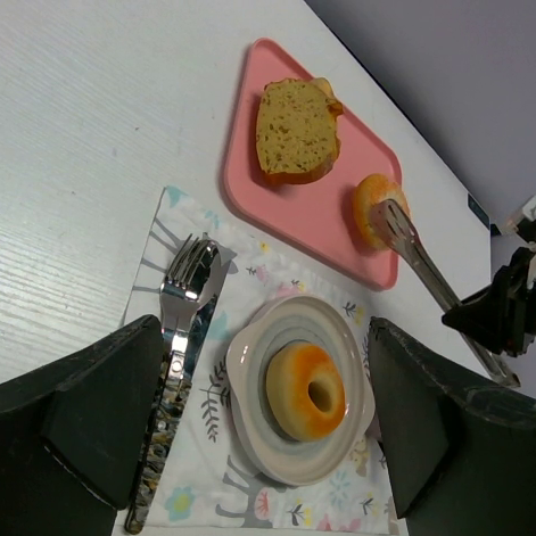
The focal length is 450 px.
Where would the bread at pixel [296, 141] be in the camera's coordinate system (x right, y down, z forward)? Give x, y, z in centimeters.
[1.7, -13.8, 45.4]

